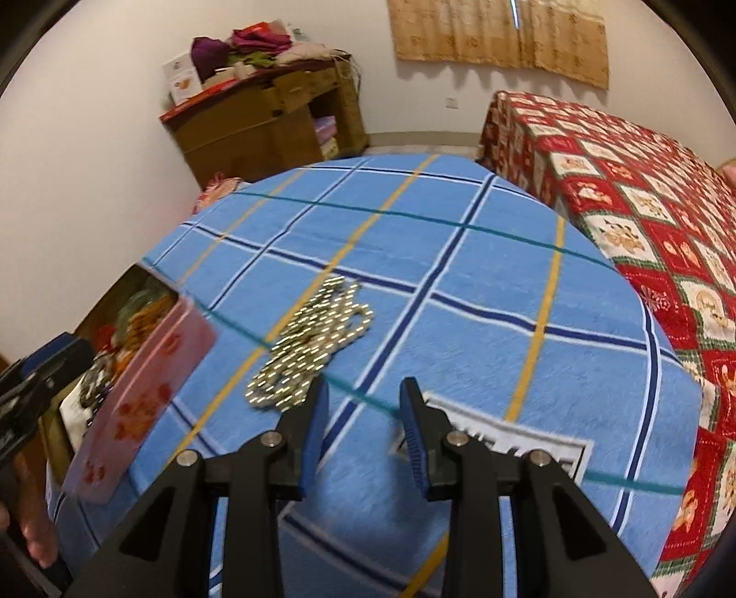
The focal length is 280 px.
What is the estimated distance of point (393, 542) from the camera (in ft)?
0.321

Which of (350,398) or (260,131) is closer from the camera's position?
(350,398)

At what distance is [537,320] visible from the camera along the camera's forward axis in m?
0.150

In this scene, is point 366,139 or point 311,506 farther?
point 366,139

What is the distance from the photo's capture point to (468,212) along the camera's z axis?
22.2cm

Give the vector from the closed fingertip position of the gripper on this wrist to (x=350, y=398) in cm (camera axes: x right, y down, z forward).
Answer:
(-0.6, 1.0, 2.1)

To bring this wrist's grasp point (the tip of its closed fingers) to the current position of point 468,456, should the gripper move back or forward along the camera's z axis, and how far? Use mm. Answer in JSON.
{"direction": "back", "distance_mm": 61}

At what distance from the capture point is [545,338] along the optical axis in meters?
0.141

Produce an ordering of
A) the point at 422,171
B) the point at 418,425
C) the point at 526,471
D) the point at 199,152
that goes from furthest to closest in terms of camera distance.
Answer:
1. the point at 199,152
2. the point at 422,171
3. the point at 418,425
4. the point at 526,471

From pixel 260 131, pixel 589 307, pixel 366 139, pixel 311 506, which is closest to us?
pixel 311 506

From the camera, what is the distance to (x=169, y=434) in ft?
0.503

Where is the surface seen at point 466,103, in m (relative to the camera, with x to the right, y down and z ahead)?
(0.747, -1.466, 1.459)

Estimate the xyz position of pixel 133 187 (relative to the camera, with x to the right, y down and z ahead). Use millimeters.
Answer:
(-982, -549, 840)

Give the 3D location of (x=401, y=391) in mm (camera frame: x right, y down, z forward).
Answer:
(18, 33, 118)

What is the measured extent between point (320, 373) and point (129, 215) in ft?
4.187

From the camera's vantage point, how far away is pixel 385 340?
0.168 m

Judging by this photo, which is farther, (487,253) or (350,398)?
(487,253)

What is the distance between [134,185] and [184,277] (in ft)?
3.637

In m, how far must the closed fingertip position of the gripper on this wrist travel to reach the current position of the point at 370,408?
0.021

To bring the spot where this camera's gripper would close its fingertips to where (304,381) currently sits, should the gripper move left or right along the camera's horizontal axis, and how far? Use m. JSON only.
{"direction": "left", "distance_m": 0.032}

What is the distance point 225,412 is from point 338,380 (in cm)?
7.8

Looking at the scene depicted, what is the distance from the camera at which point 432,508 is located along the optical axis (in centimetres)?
10.5

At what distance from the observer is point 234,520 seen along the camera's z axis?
0.147ft

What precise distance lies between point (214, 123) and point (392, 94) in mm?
1319

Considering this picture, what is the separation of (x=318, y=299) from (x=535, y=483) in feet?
0.569

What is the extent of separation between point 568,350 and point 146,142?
1.512 m

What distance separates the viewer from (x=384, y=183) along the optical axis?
279mm
